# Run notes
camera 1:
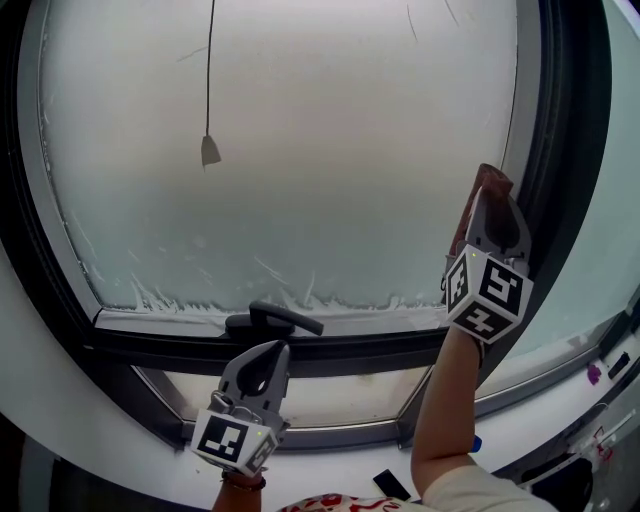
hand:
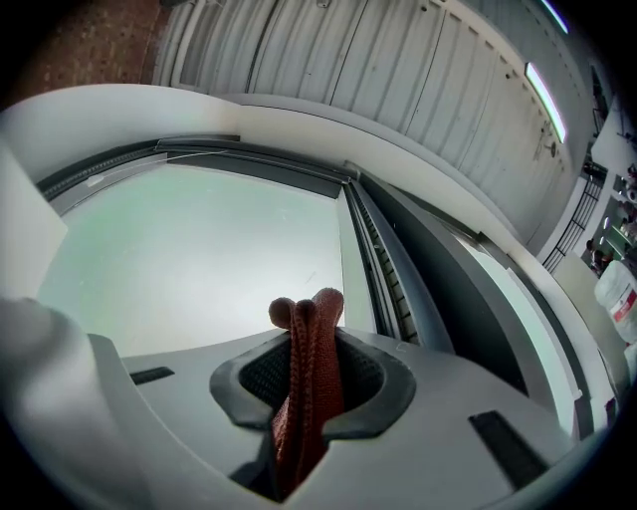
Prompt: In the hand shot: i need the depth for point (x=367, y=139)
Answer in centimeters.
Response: The camera is 96.5 centimetres from point (x=367, y=139).

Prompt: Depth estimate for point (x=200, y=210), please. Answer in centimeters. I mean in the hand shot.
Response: 25.4 centimetres from the camera.

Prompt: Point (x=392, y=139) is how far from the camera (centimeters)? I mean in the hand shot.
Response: Roughly 99.5 centimetres.

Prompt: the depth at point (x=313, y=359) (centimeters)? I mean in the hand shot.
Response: The depth is 5.9 centimetres.

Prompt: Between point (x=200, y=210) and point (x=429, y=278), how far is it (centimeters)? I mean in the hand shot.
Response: Around 38.0 centimetres.

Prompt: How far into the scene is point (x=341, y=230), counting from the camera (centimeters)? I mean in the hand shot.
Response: Roughly 31.0 centimetres.

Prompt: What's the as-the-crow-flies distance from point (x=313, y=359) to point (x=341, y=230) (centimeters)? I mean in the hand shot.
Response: I'd say 27.2 centimetres.

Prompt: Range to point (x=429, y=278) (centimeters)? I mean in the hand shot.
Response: Roughly 11.8 centimetres.

